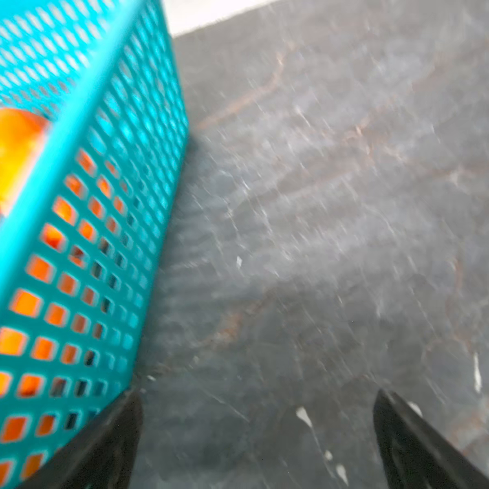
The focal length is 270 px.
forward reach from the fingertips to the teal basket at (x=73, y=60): 18.2 centimeters.
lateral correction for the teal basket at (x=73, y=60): Left.
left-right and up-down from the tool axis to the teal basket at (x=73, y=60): Left: 14.7 centimeters / up: 11.2 centimeters.
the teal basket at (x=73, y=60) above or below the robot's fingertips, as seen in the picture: Above.
